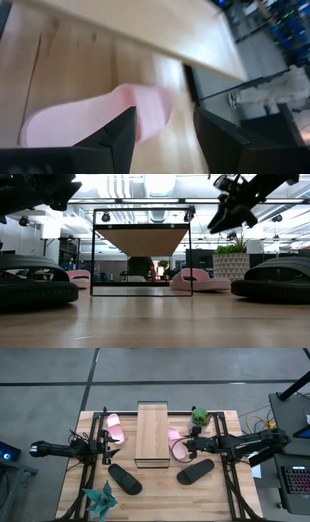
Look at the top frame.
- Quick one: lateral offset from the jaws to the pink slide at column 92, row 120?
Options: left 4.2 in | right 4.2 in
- left 4.2 in
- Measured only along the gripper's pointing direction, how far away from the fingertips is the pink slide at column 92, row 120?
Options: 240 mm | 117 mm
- 117 mm
